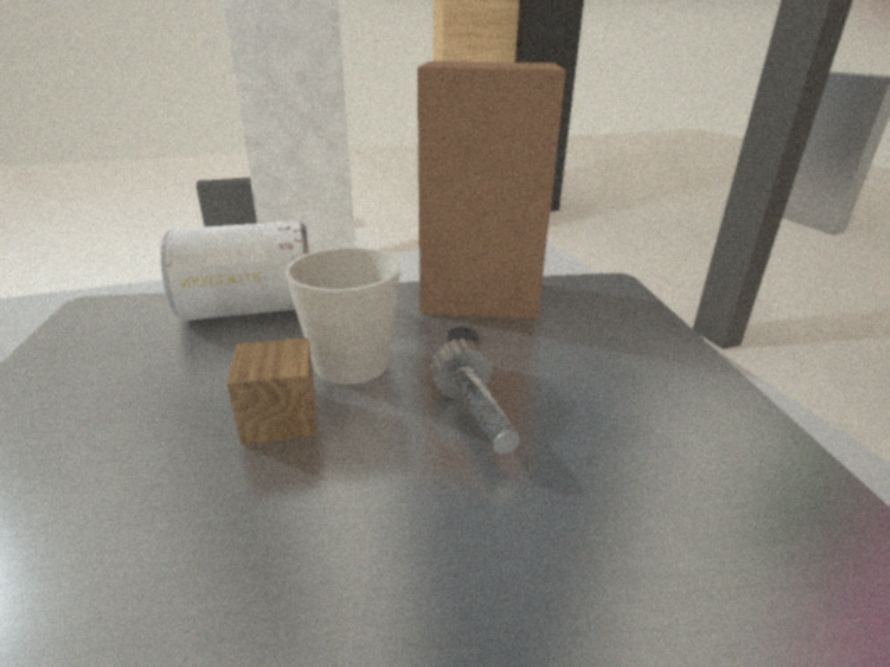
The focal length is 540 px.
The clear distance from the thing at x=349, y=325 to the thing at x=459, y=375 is 3.7 cm.
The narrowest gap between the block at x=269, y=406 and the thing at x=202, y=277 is 10.2 cm.
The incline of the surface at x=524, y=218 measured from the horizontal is 90 degrees.
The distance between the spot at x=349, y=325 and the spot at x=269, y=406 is 7.1 cm.
